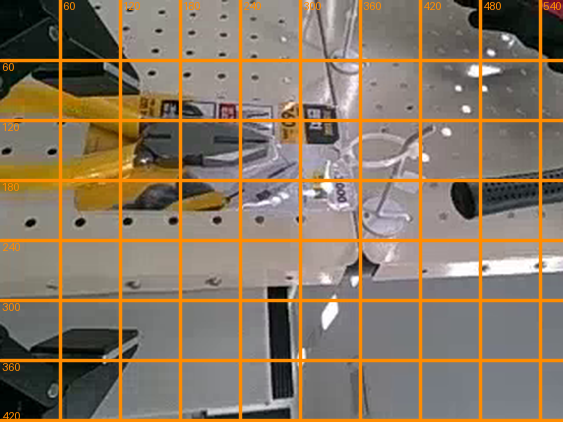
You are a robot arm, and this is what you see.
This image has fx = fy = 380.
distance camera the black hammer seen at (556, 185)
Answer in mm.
about 207 mm
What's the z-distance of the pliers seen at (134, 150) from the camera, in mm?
about 184 mm
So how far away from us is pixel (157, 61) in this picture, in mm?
about 342 mm
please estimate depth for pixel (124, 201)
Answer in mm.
about 182 mm
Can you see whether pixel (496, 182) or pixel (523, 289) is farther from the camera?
pixel (523, 289)
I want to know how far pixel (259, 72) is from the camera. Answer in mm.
about 346 mm
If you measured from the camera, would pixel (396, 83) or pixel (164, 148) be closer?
pixel (164, 148)
